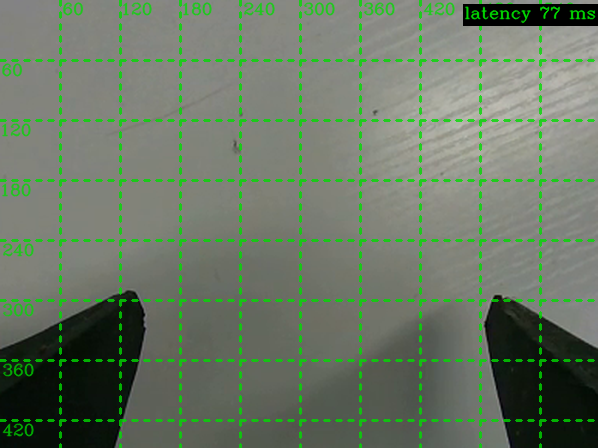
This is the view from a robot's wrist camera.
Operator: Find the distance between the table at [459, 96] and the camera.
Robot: Measured from the camera, the table at [459, 96] is 17.2cm away.
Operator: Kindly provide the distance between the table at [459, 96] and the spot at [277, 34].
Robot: Measured in 3D, the distance from the table at [459, 96] to the spot at [277, 34] is 5.5cm.
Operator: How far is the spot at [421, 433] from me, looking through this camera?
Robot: The camera is separated from the spot at [421, 433] by 17.2cm.
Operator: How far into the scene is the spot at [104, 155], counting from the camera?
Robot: The distance between the camera and the spot at [104, 155] comes out to 17.7cm.
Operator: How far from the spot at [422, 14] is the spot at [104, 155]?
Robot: The segment joining the spot at [104, 155] and the spot at [422, 14] has a length of 10.0cm.
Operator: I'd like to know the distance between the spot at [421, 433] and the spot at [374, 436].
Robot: distance from the spot at [421, 433] to the spot at [374, 436] is roughly 1.4cm
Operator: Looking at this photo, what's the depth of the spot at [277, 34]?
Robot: The image puts the spot at [277, 34] at a depth of 17.4cm.
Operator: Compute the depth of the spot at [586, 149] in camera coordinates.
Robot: The camera is separated from the spot at [586, 149] by 17.0cm.
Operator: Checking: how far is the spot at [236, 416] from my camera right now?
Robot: The distance from the camera to the spot at [236, 416] is 17.5cm.
